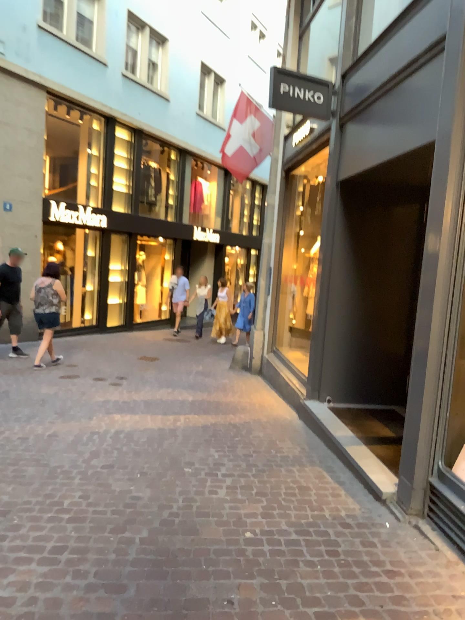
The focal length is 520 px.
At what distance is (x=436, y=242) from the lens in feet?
9.58

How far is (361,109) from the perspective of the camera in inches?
177

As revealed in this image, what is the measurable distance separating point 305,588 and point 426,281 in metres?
1.74

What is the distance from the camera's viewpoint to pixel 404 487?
3170 mm

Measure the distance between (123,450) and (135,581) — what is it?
5.94 ft

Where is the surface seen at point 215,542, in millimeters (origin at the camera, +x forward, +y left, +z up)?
(2627, 81, -1212)

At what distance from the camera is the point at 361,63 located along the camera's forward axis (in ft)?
15.0

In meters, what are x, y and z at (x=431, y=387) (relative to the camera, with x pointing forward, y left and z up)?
(3.00, -1.15, -0.49)

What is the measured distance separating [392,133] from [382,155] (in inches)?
9.1

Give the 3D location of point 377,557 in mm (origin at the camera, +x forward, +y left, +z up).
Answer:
(2555, -720, -1250)

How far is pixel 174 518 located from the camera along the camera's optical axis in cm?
289

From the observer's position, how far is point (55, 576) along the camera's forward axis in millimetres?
2266

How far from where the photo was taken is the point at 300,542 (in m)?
2.66

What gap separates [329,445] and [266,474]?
93 cm

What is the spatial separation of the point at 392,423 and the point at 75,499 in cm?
279

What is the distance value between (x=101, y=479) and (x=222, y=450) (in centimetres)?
108

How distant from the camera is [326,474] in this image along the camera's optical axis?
3.72 metres

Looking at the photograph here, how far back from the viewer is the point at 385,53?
3965 mm
